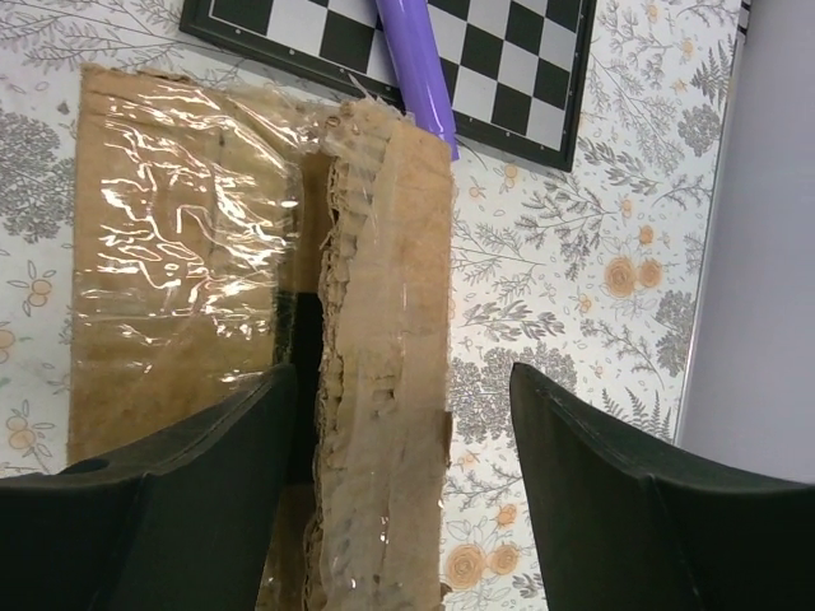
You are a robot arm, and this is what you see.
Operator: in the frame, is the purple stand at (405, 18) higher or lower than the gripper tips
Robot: Higher
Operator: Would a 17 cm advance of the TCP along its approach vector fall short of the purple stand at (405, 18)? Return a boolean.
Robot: True
